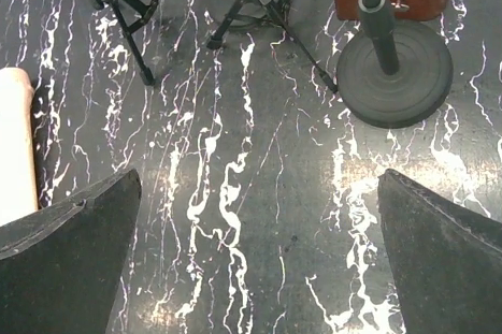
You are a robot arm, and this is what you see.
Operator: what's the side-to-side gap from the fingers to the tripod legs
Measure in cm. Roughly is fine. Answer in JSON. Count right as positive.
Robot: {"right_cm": -15}
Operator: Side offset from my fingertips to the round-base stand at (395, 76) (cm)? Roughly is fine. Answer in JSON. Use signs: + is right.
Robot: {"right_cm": 13}
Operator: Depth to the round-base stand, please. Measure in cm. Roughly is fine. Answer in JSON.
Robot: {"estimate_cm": 40}
